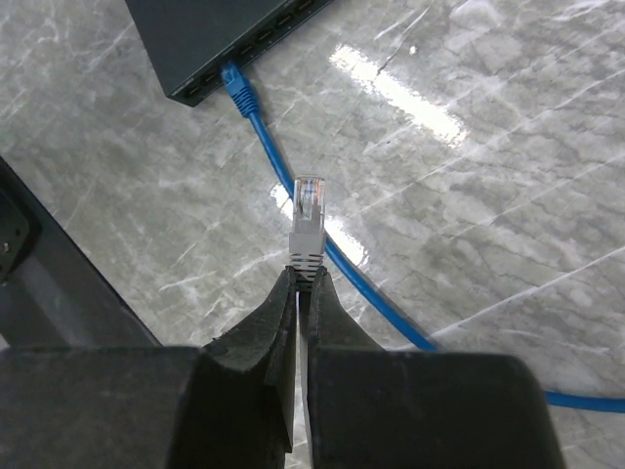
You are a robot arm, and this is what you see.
- Need to know if the spot at pixel x=472, y=277 is further from the camera than the spot at pixel x=48, y=241.
- no
- Is the spot at pixel x=151, y=58 in excess of 30 cm from the lens?
- no
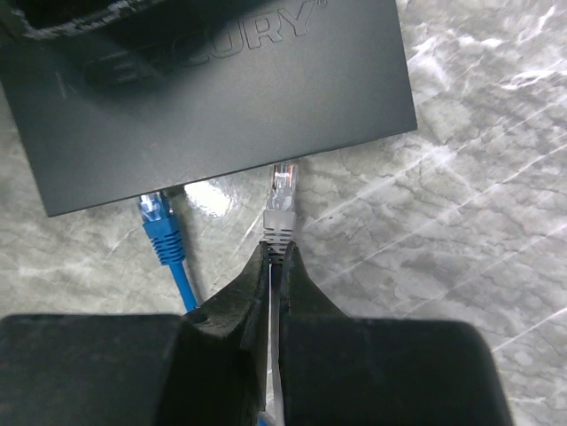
- Need to know if the spot at pixel x=349, y=98 is further from the camera than the spot at pixel x=525, y=87.
- no
- Is the spot at pixel x=153, y=178 in excess of 7 cm from the lens?
- yes
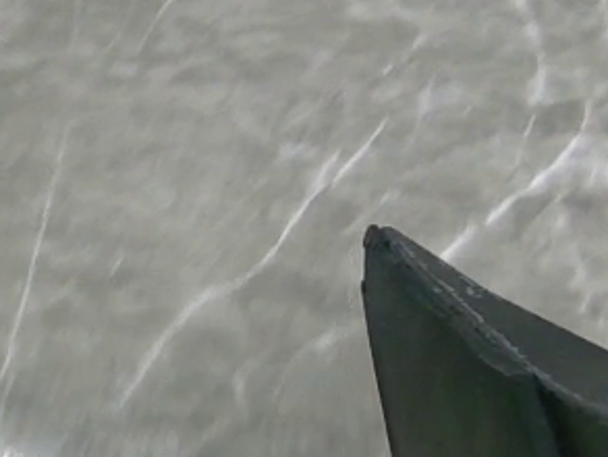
- Is the spot at pixel x=270, y=212 in excess of 11 cm from the lens?
- yes
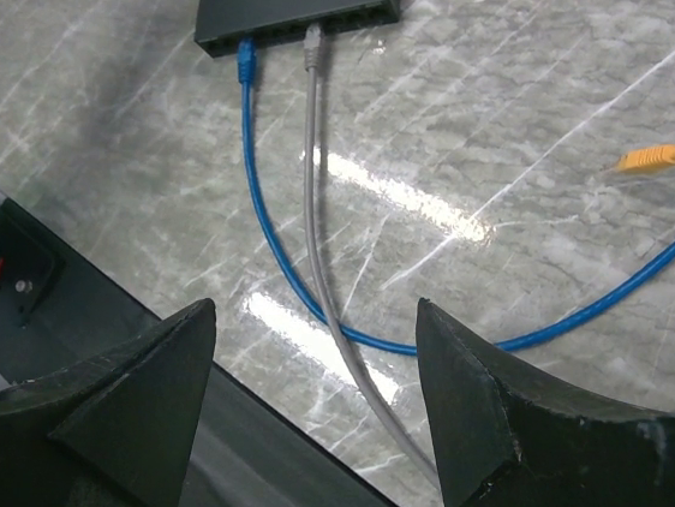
- Is the spot at pixel x=599, y=355 in excess of 51 cm from the lens?
- no
